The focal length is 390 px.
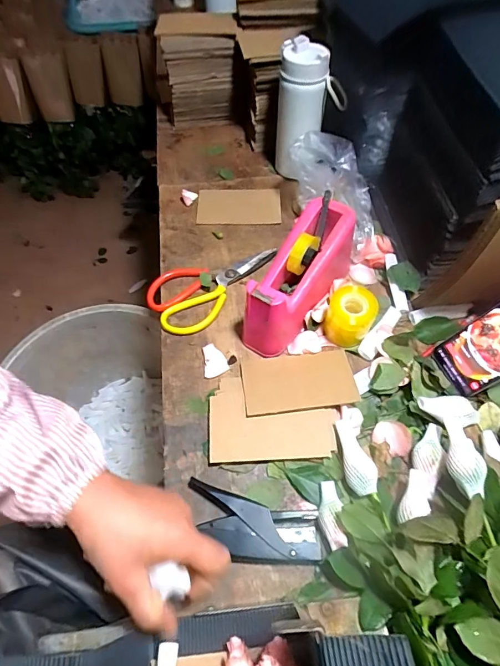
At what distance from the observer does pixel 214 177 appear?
2.275ft

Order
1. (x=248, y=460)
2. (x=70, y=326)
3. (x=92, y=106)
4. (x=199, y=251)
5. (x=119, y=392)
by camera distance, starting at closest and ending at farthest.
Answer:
(x=248, y=460), (x=199, y=251), (x=70, y=326), (x=119, y=392), (x=92, y=106)

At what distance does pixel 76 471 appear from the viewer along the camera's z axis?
31.4 cm

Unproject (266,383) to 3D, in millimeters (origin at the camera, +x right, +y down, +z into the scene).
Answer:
(21, 64, 498)

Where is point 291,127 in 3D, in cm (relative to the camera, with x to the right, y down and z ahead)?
(6.8, -33.7, 64.5)

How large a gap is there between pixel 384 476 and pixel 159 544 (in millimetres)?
260

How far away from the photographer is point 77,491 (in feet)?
1.012

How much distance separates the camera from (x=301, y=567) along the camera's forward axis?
408 millimetres

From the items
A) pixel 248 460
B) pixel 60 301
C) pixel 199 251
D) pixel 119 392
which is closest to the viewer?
pixel 248 460

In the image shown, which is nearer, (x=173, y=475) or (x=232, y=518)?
(x=232, y=518)

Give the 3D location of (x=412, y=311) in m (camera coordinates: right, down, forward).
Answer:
(0.225, -0.030, 0.547)

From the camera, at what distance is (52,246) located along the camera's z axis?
1.675 m

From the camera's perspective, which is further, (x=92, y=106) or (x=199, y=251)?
(x=92, y=106)

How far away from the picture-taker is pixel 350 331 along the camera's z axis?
51.0 centimetres

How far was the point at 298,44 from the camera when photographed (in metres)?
0.564

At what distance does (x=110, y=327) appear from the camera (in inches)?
43.36

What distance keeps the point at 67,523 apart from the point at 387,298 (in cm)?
47.1

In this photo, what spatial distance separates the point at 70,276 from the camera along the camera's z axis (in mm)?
1549

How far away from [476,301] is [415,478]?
27.9 centimetres

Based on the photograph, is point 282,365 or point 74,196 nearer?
point 282,365

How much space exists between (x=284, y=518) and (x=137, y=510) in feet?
0.533

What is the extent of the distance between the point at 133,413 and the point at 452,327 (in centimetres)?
100.1

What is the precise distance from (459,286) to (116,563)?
0.467 meters
